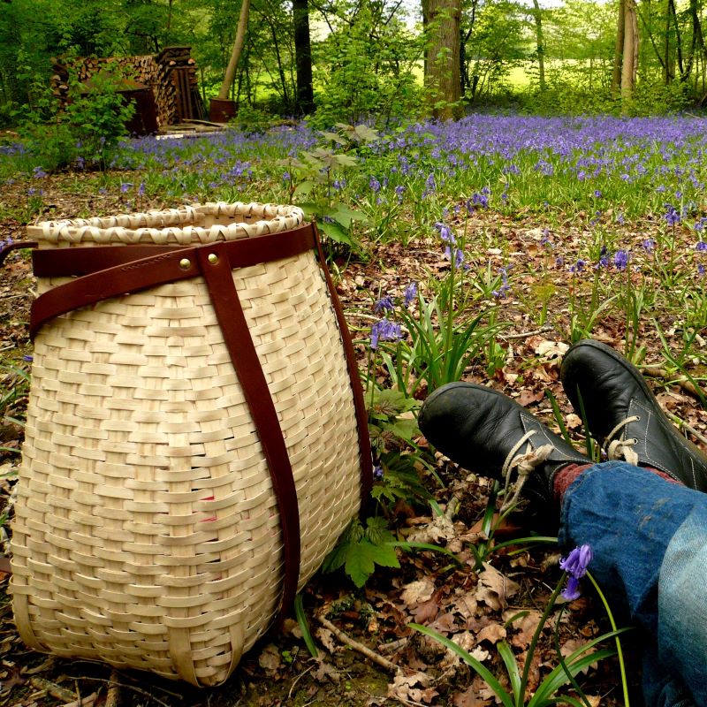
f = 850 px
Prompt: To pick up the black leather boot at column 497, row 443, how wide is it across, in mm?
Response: approximately 96 millimetres

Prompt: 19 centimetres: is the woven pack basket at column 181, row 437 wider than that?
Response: yep

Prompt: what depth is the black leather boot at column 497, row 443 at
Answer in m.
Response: approximately 1.030 metres

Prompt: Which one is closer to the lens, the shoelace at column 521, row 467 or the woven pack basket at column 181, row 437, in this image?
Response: the woven pack basket

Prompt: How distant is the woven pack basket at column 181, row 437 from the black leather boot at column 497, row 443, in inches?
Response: approximately 17.1 inches

